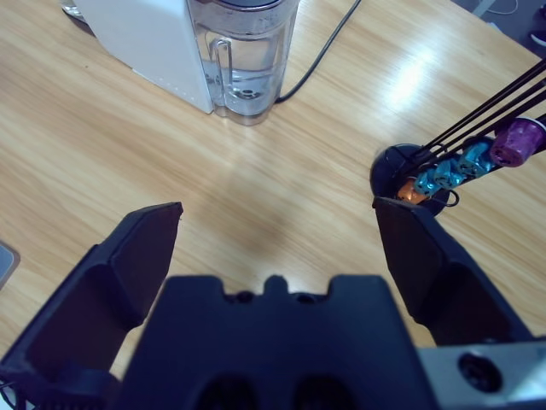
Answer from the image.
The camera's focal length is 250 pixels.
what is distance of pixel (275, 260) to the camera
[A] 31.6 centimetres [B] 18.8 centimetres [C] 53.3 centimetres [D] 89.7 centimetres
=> [A]
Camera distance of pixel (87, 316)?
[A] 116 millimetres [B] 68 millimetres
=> [B]
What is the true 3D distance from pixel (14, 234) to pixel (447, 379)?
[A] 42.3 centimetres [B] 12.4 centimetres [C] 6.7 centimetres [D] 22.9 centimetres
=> [A]
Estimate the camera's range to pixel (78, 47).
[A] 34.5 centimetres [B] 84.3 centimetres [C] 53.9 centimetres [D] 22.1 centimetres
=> [A]
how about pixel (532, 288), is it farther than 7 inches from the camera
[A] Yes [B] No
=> [A]
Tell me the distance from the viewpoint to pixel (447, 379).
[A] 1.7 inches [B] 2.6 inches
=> [A]
